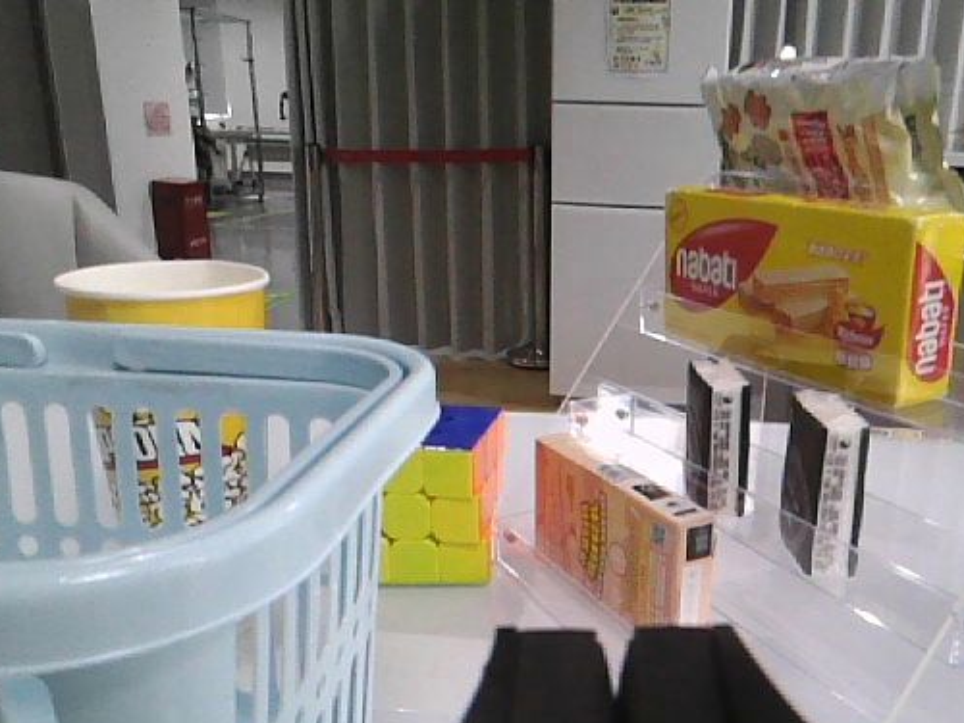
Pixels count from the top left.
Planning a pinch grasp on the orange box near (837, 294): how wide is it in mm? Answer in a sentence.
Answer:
From the image, the width of the orange box near (837, 294) is estimated at 91 millimeters.
